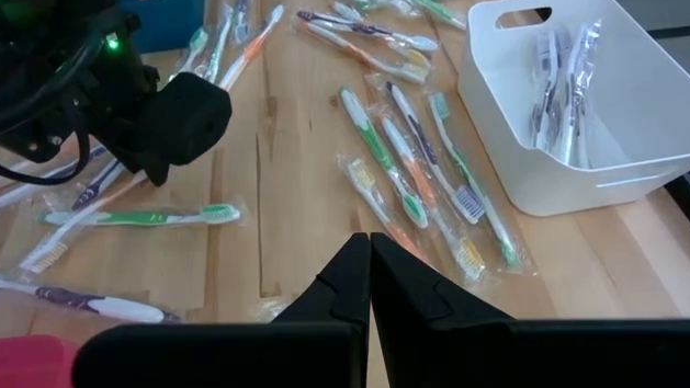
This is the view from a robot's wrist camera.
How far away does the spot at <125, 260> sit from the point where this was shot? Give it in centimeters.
Around 29.3 cm.
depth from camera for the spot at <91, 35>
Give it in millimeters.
Around 206 mm.
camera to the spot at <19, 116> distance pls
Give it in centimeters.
Around 18.3 cm.
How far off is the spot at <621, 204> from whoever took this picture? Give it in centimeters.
Around 30.6 cm.
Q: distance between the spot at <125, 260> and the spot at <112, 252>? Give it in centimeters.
Around 1.5 cm.
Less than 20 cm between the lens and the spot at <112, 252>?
No.
